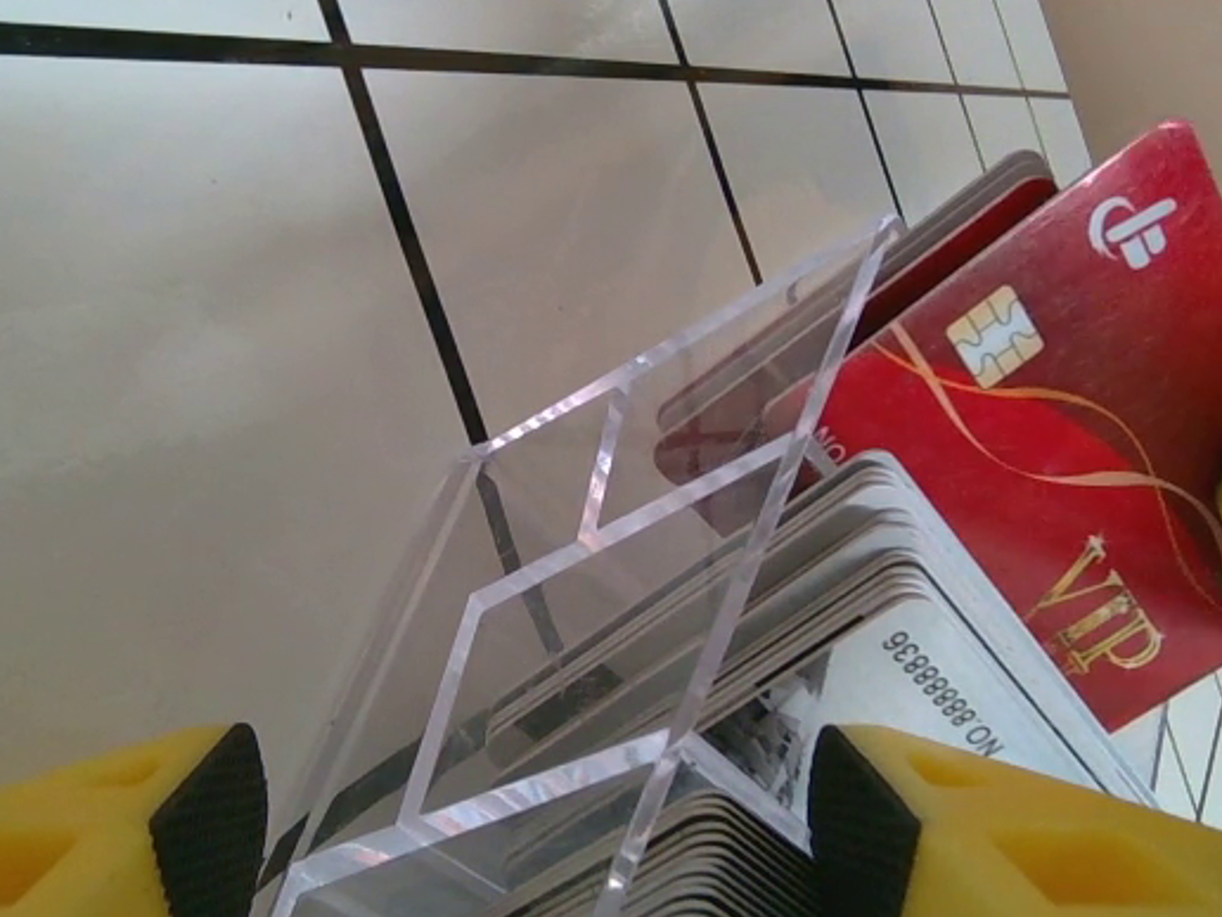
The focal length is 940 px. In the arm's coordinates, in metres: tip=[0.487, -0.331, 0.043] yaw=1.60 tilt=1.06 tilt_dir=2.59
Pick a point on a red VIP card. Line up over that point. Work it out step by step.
Red VIP card: at (1069, 394)
Where the gripper would land: (533, 771)
Error right in the image ≈ 0.043 m
Error up in the image ≈ 0.041 m
Image right, in the arm's axes = (cos(yaw), sin(yaw)) = (cos(1.60), sin(1.60)) = (-0.029, 1.000)
Image up, in the arm's axes = (-sin(yaw), cos(yaw)) = (-1.000, -0.029)
Move = error right · image right + error up · image up = 0.043 · (-0.029, 1.000) + 0.041 · (-1.000, -0.029) = (-0.042, 0.042) m
Goal = tip + move = (0.487, -0.331) + (-0.042, 0.042) = (0.445, -0.289) m
Length of the move = √((-0.042)² + 0.042²) = 0.059 m
Already lined up (within 0.02 m)? 0.059 ≥ 0.02, so no
